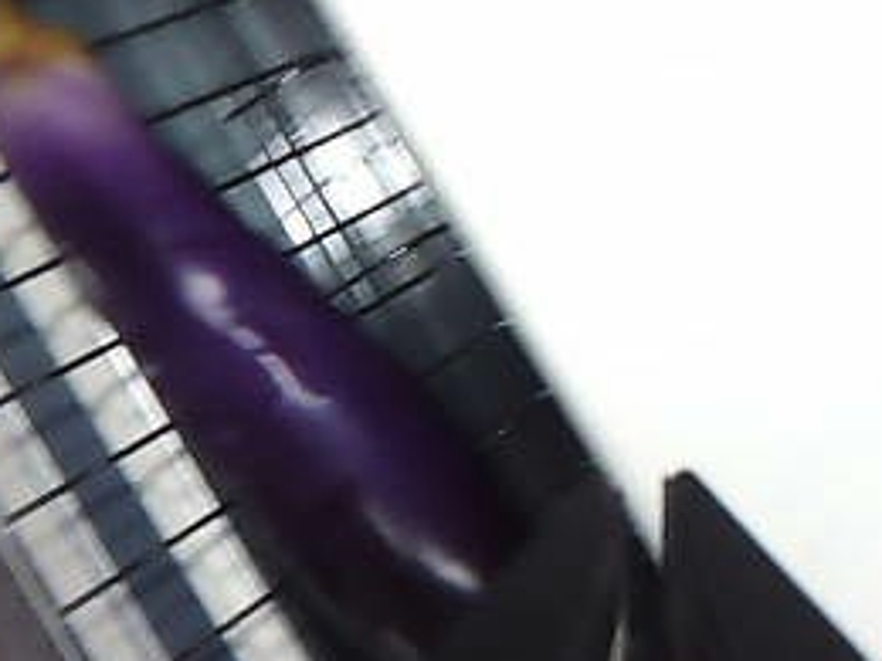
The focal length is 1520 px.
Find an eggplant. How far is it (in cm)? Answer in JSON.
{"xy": [310, 428], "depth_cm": 33.7}
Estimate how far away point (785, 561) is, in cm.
29.0
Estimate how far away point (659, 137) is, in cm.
31.6
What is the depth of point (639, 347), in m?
0.288
